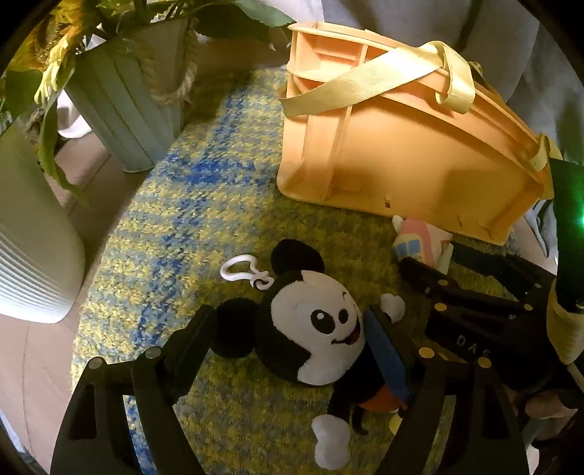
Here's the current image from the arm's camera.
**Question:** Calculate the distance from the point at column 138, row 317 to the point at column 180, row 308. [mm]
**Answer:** 37

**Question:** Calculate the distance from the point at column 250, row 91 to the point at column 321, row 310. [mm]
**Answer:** 310

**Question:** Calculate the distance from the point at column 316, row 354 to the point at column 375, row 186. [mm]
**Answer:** 146

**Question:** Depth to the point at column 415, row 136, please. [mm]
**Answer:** 124

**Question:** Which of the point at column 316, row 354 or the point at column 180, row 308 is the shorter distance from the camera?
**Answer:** point at column 316, row 354

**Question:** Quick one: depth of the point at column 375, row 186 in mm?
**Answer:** 177

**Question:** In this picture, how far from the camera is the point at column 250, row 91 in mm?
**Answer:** 261

